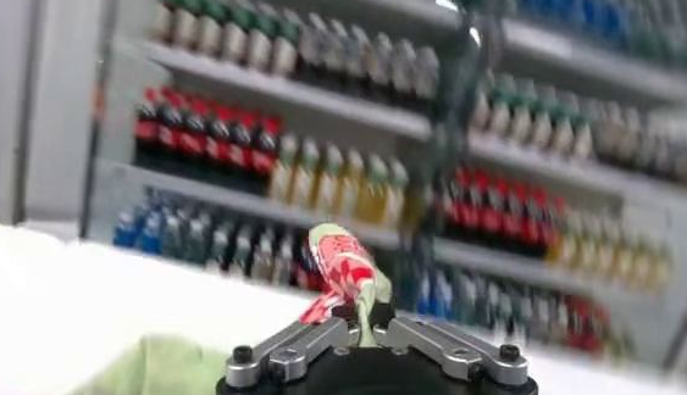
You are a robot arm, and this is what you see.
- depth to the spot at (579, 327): 1.39 meters
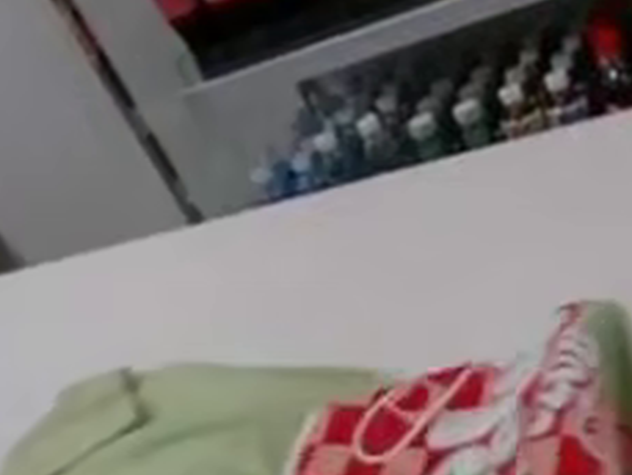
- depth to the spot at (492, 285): 0.37 meters
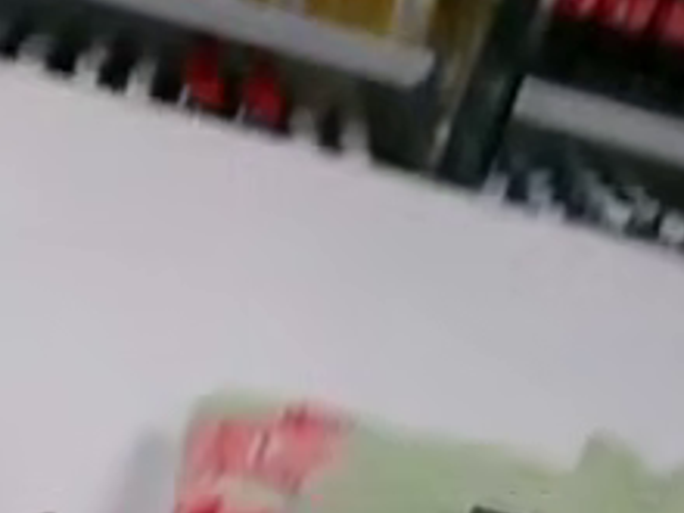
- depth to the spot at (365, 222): 0.51 meters
